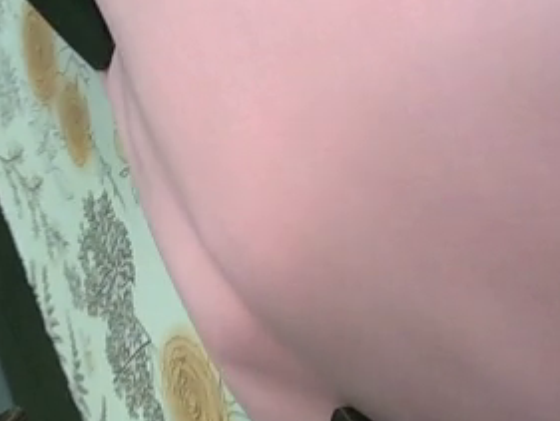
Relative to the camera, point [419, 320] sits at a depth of 10.8 centimetres.
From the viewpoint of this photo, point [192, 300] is 16.4 centimetres away.
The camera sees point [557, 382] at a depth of 9.4 centimetres.
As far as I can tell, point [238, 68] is 13.0 centimetres from the camera.
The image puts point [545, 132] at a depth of 8.8 centimetres.
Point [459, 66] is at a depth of 9.4 centimetres.
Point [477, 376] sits 10.3 centimetres from the camera.
